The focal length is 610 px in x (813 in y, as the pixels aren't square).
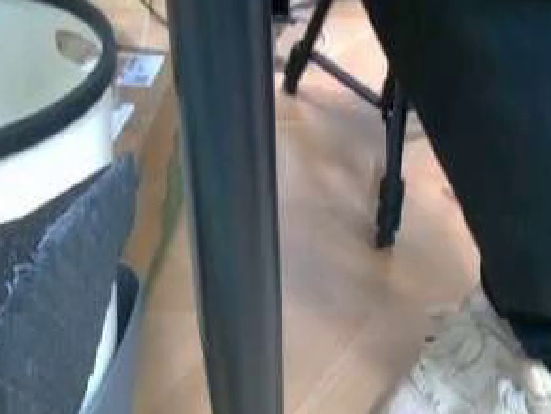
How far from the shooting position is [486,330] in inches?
26.26

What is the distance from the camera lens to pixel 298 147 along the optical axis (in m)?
1.12

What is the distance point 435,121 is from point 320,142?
0.66 meters

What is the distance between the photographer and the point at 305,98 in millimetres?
1230

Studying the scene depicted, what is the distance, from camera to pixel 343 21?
4.742 ft

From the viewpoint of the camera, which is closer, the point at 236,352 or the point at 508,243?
the point at 236,352

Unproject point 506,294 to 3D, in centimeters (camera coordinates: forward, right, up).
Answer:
(53.3, 21.0, -5.9)

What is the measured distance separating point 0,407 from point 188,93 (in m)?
0.21

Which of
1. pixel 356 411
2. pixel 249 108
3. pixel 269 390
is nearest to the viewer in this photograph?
pixel 249 108

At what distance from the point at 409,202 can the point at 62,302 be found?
0.99m

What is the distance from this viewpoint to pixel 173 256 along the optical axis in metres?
0.92

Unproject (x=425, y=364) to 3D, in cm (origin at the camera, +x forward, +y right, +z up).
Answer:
(70.8, 17.9, -13.9)

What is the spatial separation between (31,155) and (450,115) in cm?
30.4

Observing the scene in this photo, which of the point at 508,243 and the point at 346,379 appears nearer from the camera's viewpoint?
the point at 508,243

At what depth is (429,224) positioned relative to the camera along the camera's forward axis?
1005mm

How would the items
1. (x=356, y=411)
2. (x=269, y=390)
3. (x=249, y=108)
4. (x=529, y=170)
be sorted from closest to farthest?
(x=249, y=108) → (x=269, y=390) → (x=529, y=170) → (x=356, y=411)

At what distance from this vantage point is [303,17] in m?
1.42

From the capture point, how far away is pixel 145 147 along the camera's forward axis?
797mm

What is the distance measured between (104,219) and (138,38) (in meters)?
1.31

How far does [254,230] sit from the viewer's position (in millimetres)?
304

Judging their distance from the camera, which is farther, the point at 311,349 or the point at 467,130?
the point at 311,349

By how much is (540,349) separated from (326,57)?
0.86 m

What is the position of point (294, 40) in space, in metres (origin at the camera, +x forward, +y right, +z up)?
(1.355, 0.046, 0.280)
